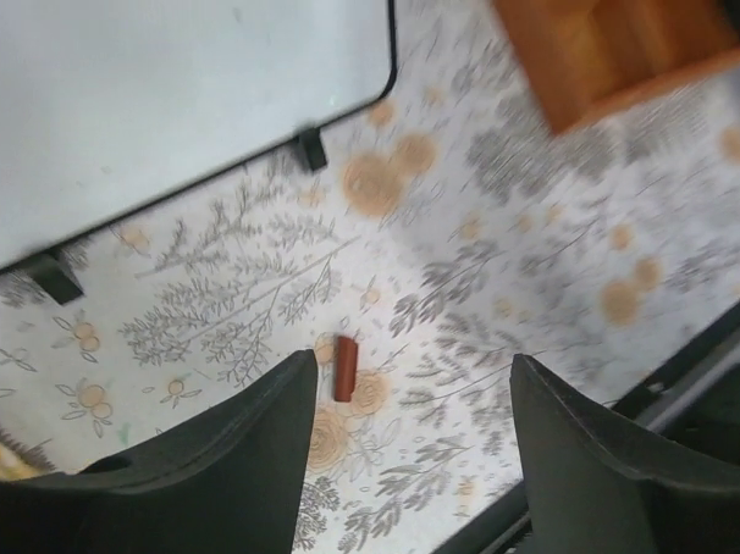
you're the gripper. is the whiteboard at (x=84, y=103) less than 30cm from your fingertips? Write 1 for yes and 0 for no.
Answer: 1
